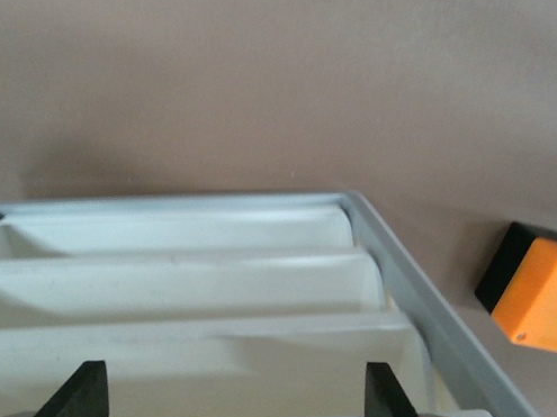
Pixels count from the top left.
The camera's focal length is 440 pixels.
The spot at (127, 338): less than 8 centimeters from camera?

No

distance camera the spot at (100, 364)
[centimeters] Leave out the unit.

14.2

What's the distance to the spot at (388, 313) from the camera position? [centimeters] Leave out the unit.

21.7

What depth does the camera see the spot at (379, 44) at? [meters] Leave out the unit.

0.304

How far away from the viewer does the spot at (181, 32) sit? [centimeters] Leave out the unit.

29.3

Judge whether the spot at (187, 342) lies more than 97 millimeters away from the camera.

Yes

